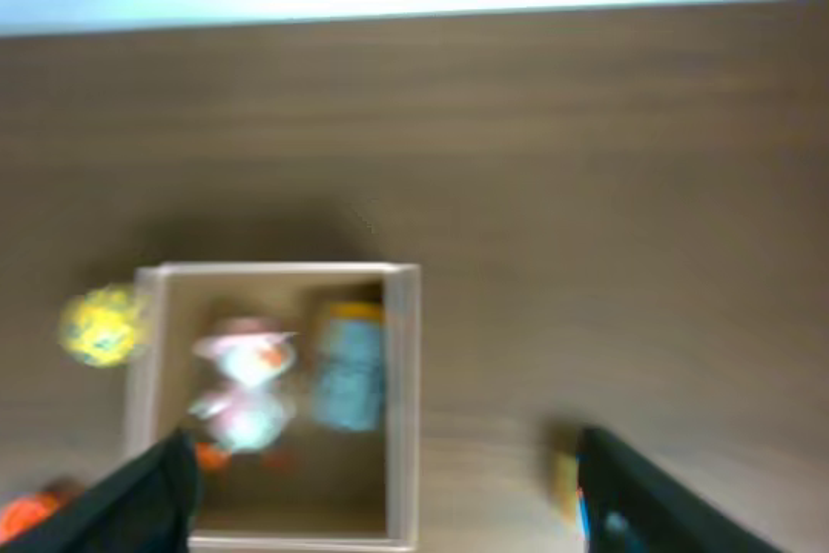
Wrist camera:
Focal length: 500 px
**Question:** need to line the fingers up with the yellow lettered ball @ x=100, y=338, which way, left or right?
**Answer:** Looks like left.

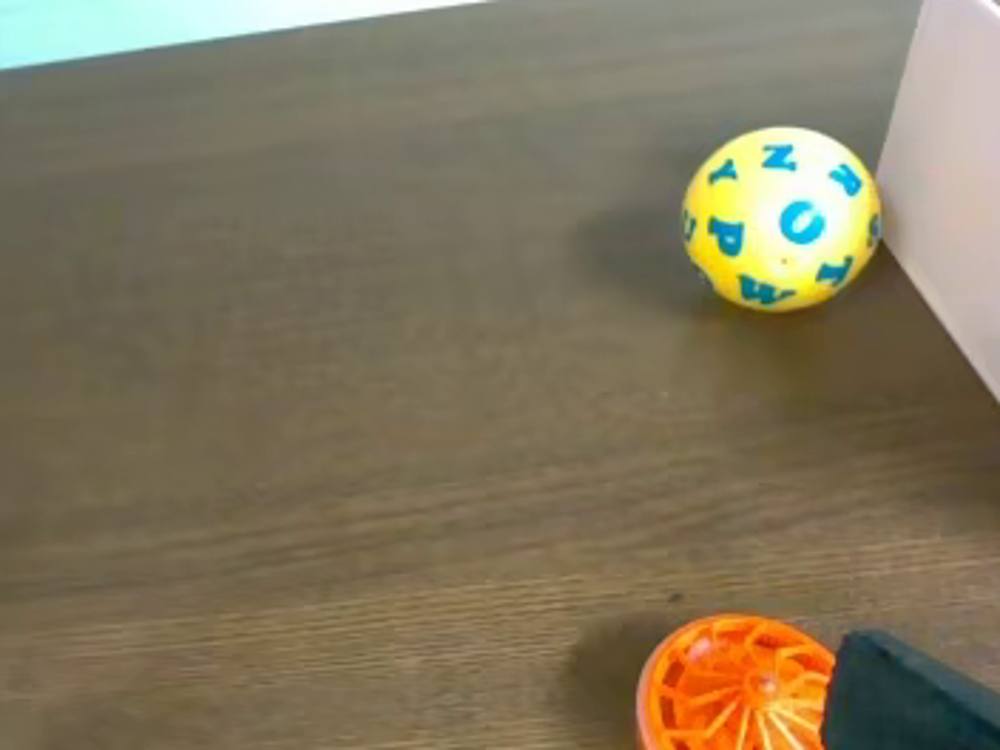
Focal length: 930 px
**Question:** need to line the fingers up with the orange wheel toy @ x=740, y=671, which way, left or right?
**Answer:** Looks like right.

